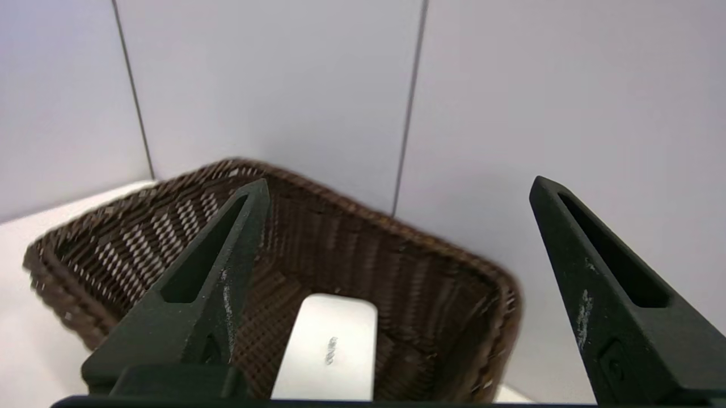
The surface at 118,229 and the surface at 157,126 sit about 23.2 cm from each other.
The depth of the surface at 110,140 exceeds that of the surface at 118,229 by 17.4 cm.
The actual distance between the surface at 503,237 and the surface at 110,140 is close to 51.9 cm.
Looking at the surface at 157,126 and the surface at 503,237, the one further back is the surface at 157,126.
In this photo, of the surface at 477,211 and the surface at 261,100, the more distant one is the surface at 261,100.
